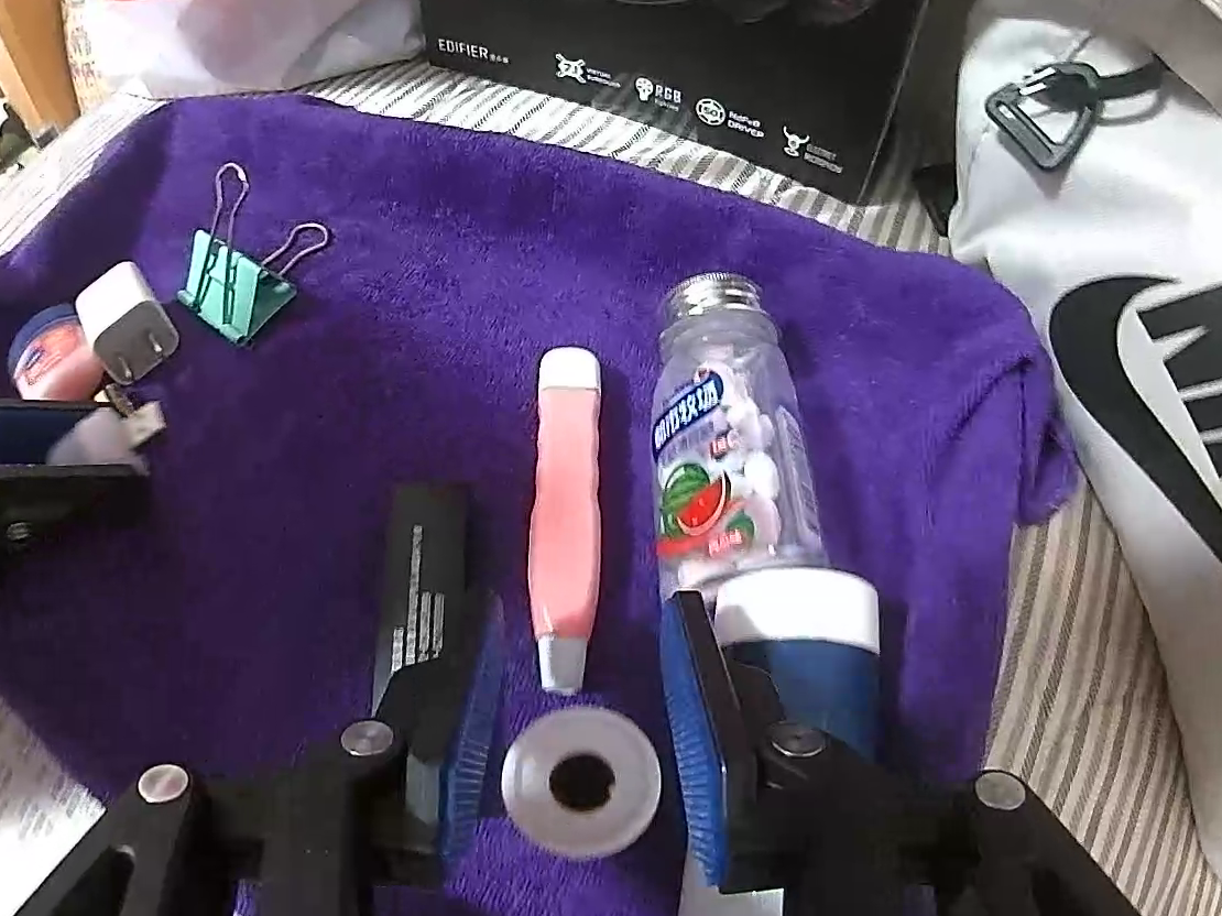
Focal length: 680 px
(1) Who is nearer to the camera, the blue-and-white container at column 799, row 647 or the pink pen-shaped tube at column 565, row 510?
Solution: blue-and-white container
(2) How far does the white tape roll at column 581, row 780 lie from the point of view of this shot? Report lengths in m. Digits only.
Solution: 0.110
(3) How wide is the pink pen-shaped tube at column 565, row 510 where the fingers would close on it? Report lengths in m. Digits only.
Solution: 0.017
